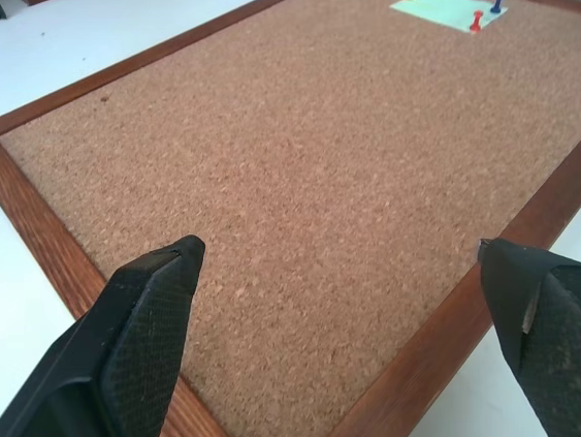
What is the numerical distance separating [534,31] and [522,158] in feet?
0.459

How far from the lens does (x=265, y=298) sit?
0.163 metres

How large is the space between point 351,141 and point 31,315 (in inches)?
6.77

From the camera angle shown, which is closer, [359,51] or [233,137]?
[233,137]

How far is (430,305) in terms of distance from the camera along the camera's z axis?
15.4 cm

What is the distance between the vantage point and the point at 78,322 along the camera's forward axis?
2.75 inches

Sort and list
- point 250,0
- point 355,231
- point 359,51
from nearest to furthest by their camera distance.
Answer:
point 355,231 → point 359,51 → point 250,0

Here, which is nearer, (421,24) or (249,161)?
(249,161)

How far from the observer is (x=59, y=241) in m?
0.191

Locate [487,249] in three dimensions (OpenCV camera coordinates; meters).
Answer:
(0.048, 0.008, 0.097)

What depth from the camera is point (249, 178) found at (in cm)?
20.8

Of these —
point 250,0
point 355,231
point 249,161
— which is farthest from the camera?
point 250,0

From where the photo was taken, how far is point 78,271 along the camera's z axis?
0.179 meters

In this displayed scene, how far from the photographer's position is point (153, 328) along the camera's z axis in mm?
75

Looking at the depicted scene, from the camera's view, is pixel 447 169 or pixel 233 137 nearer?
pixel 447 169

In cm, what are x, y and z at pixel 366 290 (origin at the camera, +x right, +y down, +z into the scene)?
(3.0, 2.9, 16.0)

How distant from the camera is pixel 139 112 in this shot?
25.7cm

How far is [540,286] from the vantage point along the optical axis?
0.074 m

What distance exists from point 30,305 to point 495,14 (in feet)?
1.149

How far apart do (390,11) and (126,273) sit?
0.313m

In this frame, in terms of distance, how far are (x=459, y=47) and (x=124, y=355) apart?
0.941 ft

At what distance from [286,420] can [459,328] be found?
2.74 inches

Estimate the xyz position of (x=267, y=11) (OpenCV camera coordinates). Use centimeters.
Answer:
(-1.9, -17.0, 33.5)
